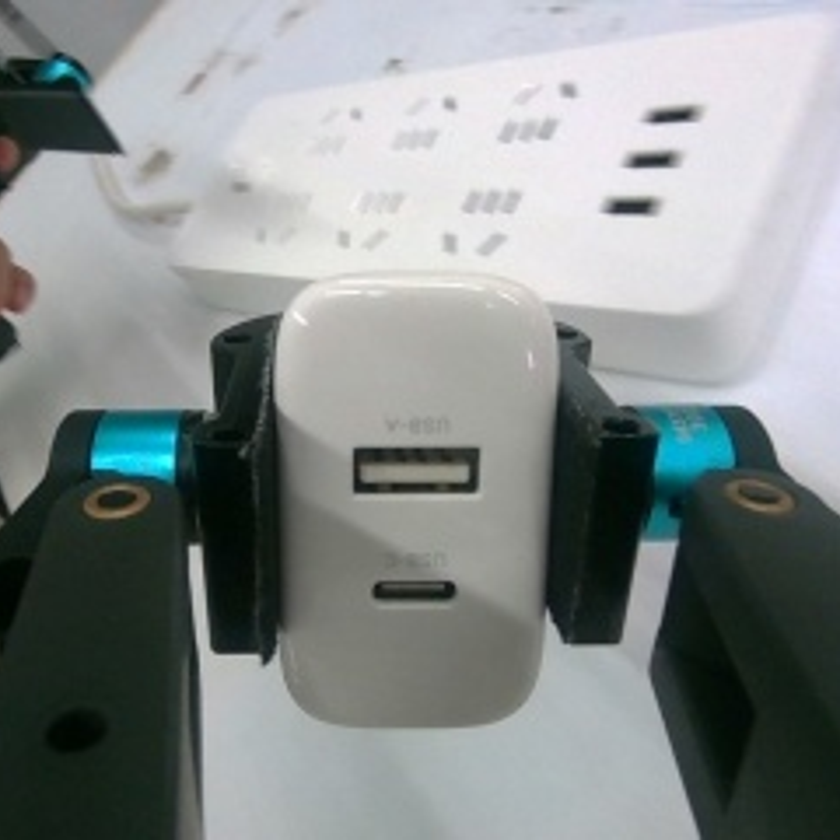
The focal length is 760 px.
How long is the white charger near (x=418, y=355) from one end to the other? 59 millimetres.
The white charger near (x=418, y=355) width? 33 millimetres.
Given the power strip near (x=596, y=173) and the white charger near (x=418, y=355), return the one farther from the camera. The power strip.
